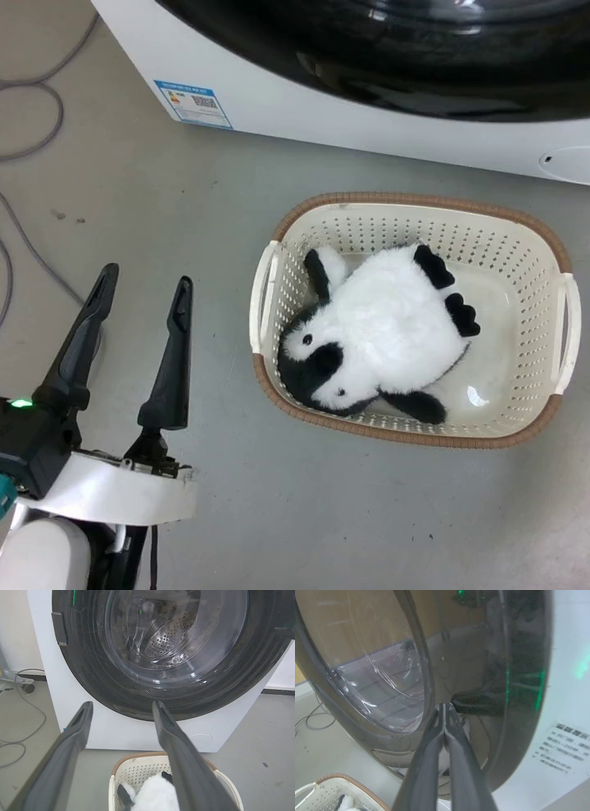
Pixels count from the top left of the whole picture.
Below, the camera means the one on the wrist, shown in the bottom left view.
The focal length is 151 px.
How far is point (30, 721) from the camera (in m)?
0.73
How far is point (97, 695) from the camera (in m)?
0.39
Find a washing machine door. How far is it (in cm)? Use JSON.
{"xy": [176, 694], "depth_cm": 41.4}
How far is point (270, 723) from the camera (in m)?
0.81
